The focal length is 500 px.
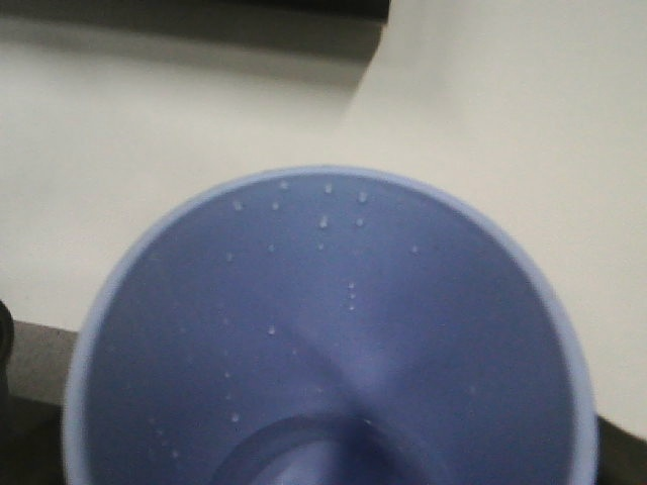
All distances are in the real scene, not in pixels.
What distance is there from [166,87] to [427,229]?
362mm

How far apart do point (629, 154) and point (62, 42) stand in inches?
18.04

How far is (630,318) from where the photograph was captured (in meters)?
0.44

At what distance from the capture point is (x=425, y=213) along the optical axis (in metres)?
0.09

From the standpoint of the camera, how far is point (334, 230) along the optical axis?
0.306ft

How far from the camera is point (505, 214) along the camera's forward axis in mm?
419

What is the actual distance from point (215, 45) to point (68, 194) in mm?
187

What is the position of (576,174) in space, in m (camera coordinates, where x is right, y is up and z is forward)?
(0.206, 0.046, 0.404)

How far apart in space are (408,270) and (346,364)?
0.03m

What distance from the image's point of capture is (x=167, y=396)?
9.1 centimetres

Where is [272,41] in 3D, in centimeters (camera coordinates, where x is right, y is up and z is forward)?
(-3.7, 14.5, 38.5)

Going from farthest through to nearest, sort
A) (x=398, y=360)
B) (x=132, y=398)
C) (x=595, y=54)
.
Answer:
(x=595, y=54), (x=398, y=360), (x=132, y=398)

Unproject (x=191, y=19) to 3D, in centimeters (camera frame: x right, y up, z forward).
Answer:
(-9.9, 16.2, 38.5)

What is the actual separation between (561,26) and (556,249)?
0.579ft

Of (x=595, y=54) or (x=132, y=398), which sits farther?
(x=595, y=54)

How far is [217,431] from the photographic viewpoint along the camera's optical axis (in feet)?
0.34

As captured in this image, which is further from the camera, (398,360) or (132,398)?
(398,360)

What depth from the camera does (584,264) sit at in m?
0.43

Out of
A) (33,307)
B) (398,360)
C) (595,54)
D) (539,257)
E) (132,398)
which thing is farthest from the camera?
(33,307)

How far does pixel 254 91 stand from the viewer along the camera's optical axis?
1.308 ft

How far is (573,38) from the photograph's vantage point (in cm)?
37.0

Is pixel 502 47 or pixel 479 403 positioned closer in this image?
pixel 479 403

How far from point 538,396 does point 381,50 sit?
345mm
